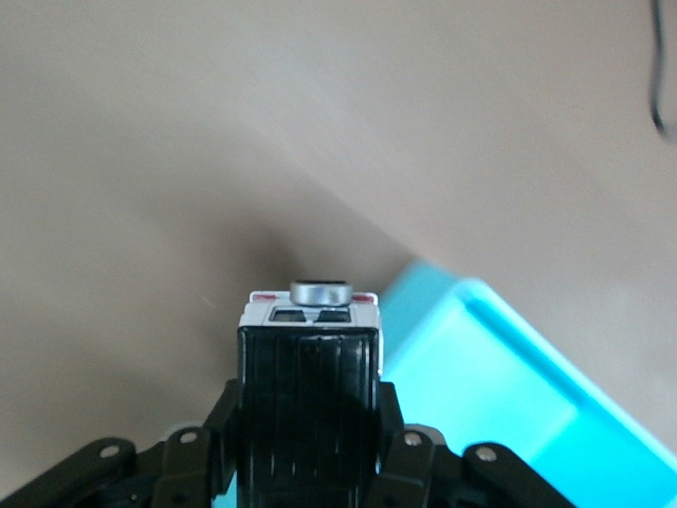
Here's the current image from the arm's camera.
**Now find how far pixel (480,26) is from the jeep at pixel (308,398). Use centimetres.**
Looks like 29.6cm.

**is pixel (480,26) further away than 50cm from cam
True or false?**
false

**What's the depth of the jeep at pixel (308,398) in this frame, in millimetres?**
Approximately 128mm.

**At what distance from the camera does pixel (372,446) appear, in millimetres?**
It's 130mm away.

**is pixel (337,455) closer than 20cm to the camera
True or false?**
true

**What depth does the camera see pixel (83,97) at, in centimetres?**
The camera is 27.9cm from pixel (83,97).

